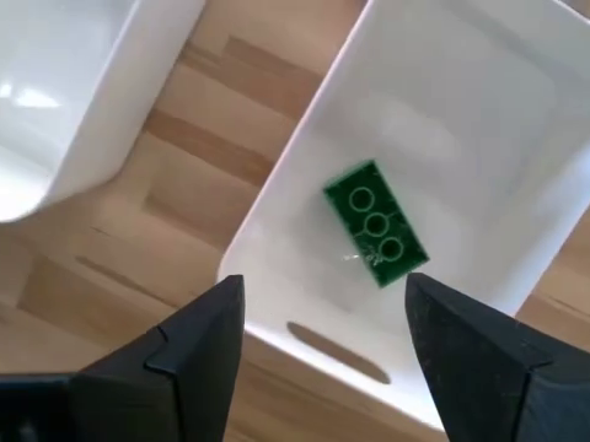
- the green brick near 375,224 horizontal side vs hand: right
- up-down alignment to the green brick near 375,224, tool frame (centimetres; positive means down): 2.5
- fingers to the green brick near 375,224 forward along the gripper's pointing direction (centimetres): 11.4
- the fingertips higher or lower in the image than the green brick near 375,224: lower
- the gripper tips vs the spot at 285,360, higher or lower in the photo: higher
